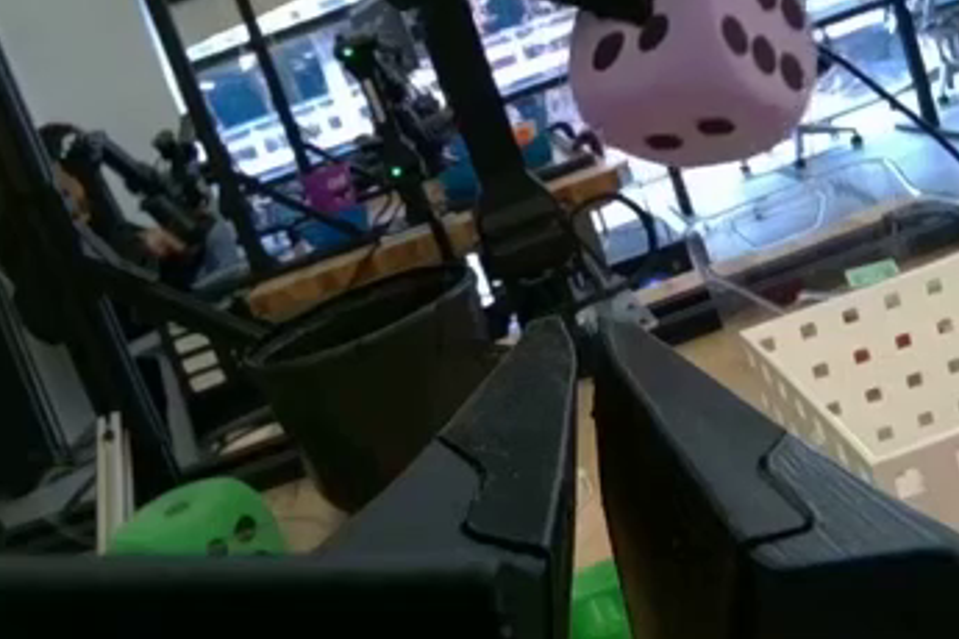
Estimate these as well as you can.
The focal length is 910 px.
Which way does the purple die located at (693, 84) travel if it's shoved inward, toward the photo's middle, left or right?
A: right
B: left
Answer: B
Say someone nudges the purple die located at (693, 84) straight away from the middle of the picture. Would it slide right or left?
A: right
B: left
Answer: A
